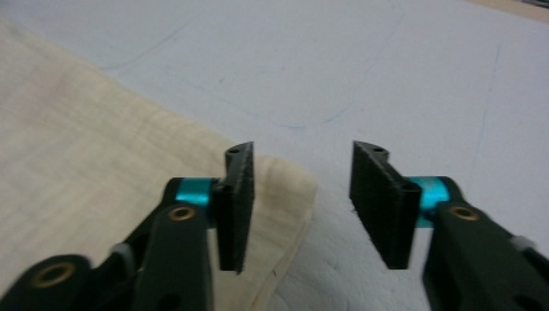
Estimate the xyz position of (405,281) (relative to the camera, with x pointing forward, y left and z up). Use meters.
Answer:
(0.111, -0.052, -0.050)

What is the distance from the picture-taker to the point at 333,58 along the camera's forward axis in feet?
0.61

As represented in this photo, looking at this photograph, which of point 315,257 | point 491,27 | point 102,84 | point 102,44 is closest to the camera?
point 315,257

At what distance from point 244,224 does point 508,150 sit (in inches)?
5.96

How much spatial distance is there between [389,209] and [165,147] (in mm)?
113

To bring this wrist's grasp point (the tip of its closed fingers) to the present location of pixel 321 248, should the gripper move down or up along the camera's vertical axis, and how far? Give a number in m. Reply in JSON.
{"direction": "down", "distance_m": 0.032}

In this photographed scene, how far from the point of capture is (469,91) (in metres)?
0.17

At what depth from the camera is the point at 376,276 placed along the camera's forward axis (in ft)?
0.37

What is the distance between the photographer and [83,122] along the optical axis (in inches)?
6.02

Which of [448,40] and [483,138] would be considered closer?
[483,138]

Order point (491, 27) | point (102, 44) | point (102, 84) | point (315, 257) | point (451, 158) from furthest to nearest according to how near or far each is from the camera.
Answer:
point (491, 27)
point (102, 44)
point (102, 84)
point (451, 158)
point (315, 257)

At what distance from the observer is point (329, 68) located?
18.2 cm

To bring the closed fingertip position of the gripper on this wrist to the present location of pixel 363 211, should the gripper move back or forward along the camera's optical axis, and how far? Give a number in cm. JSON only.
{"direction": "back", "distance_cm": 2.4}

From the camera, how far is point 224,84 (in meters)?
0.17

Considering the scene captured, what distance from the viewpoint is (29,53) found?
0.18 metres

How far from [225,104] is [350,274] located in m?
0.11

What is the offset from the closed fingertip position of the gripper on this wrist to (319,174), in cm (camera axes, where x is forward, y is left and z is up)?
(2.5, -1.3, -0.3)

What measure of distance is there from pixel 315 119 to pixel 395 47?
0.09 m

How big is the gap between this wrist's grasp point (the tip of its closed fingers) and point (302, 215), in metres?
0.02

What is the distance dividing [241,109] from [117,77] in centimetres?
8.3

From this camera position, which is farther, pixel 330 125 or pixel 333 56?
pixel 333 56

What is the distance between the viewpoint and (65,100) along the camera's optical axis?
0.16 m

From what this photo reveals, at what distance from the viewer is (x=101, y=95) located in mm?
164

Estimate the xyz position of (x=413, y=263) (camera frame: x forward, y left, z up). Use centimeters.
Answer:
(11.4, -5.7, -4.4)

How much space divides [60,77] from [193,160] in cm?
11.4

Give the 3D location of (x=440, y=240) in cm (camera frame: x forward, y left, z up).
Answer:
(6.3, -3.8, -1.9)
